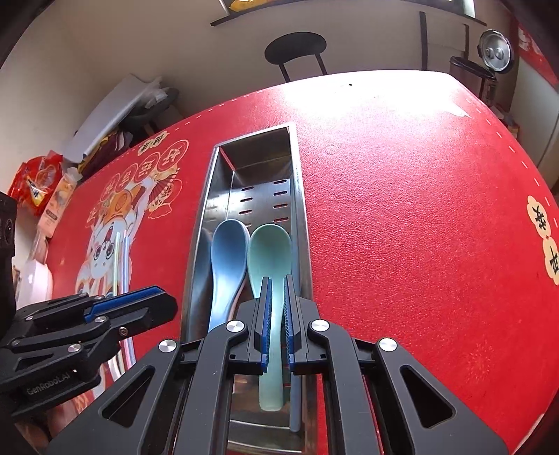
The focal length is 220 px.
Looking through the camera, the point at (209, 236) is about 18.6 cm away.
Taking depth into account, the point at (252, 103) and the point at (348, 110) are 18.3 cm apart.
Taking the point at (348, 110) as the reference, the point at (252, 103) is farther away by 8.8 cm.
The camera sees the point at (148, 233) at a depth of 26.0 cm.
